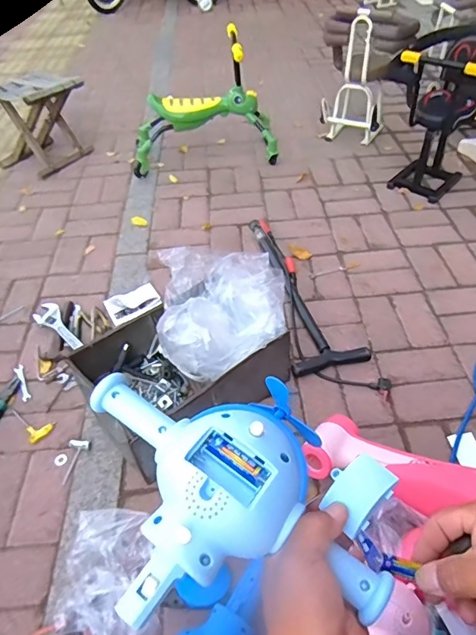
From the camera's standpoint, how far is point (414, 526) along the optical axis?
794 millimetres

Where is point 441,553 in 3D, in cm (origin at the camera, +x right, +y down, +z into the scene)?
(16.1, 18.7, 35.2)

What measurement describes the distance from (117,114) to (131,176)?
585 millimetres

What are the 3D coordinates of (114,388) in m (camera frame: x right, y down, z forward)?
(-0.110, 0.063, 0.410)

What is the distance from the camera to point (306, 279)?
1308 millimetres

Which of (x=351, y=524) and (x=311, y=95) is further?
(x=311, y=95)

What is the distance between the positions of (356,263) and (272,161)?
2.089ft

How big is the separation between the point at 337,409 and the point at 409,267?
534 millimetres

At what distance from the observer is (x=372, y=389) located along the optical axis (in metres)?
1.04

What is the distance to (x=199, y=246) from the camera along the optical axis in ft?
4.76

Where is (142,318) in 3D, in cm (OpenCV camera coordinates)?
(-21.6, 0.3, 103.9)

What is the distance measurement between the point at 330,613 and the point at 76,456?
31.21 inches

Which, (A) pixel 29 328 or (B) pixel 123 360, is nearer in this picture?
(B) pixel 123 360

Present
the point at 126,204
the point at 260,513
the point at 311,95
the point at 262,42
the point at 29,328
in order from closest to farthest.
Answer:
the point at 260,513 < the point at 29,328 < the point at 126,204 < the point at 311,95 < the point at 262,42

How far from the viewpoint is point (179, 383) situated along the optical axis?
1.05 meters

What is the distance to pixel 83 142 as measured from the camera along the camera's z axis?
2.04 metres

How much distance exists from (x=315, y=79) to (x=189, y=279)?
178.2 cm

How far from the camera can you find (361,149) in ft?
5.99

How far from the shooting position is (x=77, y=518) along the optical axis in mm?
872

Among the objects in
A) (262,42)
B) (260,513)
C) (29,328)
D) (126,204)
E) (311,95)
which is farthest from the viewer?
(262,42)

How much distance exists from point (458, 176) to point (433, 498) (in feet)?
4.24

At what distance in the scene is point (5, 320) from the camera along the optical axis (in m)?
1.25

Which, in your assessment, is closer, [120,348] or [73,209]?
[120,348]
